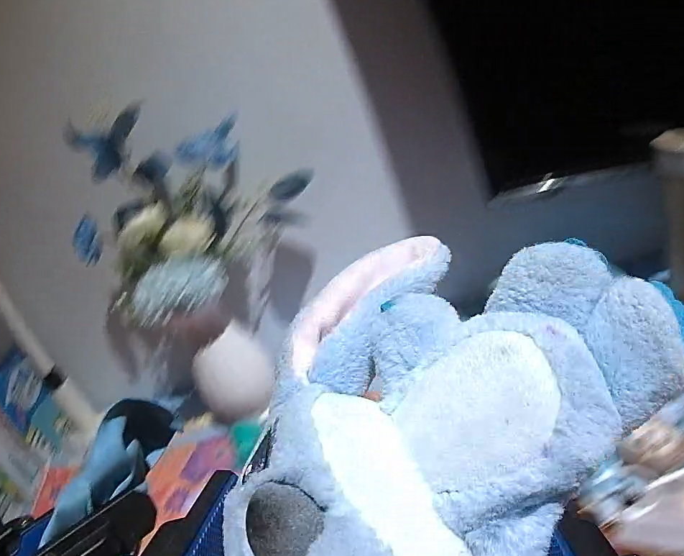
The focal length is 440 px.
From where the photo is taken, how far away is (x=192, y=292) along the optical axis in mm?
430

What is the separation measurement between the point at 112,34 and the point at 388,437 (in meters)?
0.59

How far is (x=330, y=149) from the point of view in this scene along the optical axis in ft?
1.68

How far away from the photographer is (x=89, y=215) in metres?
0.53

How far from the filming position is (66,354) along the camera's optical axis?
672 mm

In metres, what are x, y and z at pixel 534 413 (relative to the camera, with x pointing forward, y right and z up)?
(0.076, 0.037, -0.025)

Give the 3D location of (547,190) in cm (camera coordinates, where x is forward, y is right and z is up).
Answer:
(40.4, 20.1, 9.4)

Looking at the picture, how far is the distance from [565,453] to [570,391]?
1.2 cm

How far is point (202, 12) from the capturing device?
17.40 inches

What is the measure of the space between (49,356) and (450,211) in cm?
67.1

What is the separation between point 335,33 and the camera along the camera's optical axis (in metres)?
0.45

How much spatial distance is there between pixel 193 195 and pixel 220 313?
14.1cm

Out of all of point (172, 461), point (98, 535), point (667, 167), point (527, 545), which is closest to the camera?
point (527, 545)

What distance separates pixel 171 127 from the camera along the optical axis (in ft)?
1.66

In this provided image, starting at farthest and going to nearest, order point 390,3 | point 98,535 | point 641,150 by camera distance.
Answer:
1. point 390,3
2. point 641,150
3. point 98,535

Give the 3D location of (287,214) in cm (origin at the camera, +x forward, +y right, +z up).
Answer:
(54.9, -6.9, 8.0)

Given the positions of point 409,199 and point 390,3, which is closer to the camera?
point 390,3

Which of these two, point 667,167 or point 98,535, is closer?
point 98,535

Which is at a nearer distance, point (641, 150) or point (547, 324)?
point (547, 324)

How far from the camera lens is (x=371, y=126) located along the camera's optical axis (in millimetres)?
496

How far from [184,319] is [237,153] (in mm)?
209

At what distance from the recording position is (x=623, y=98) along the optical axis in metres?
0.35

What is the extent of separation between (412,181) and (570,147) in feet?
0.64
